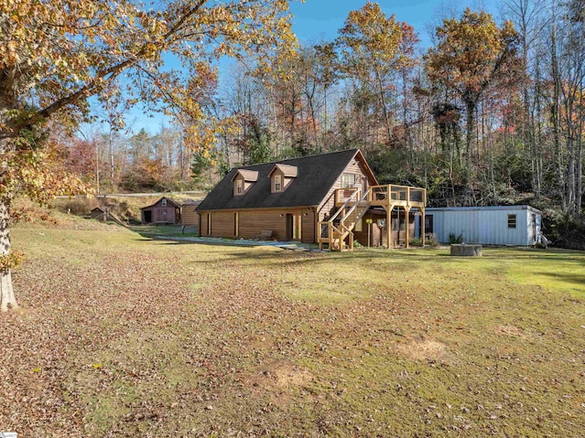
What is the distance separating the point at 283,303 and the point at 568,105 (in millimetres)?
27652

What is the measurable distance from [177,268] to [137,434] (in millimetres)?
10088

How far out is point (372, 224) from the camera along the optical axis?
23.4 metres

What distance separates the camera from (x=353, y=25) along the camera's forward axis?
34.9 meters

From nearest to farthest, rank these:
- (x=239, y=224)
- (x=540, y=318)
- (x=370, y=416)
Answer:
(x=370, y=416), (x=540, y=318), (x=239, y=224)

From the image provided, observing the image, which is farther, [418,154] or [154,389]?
[418,154]

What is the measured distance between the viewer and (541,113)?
30.1 m

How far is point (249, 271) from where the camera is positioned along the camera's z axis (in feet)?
44.8

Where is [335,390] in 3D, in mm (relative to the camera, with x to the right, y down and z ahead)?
(585, 2343, 5177)

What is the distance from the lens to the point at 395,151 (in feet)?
120

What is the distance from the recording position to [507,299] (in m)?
9.68

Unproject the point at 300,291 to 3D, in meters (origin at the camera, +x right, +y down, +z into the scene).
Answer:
(0.22, 1.98, 10.42)

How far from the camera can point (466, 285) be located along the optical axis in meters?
11.2

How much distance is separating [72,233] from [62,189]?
61.9 ft

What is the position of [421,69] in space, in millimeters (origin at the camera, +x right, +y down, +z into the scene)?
(12356, -14287, 36422)

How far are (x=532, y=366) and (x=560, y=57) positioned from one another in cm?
2803

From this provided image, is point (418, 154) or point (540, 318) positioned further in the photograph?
point (418, 154)

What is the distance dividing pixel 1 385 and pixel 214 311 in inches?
159

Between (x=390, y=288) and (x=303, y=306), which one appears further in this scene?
(x=390, y=288)

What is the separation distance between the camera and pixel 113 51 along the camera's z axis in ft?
23.2

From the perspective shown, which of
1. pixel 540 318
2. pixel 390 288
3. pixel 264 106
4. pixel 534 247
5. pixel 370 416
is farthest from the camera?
pixel 264 106

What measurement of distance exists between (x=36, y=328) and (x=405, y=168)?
105 ft

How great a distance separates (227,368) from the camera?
19.1 feet
